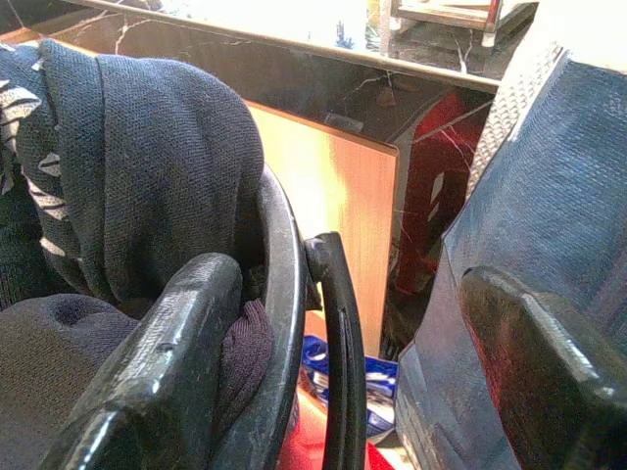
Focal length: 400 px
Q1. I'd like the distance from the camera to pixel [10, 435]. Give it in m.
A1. around 0.083 metres

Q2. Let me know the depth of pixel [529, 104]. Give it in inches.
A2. around 10.8 inches

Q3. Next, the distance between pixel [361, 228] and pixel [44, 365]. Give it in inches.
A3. around 21.6 inches

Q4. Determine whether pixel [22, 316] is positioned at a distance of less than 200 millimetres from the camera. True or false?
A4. true

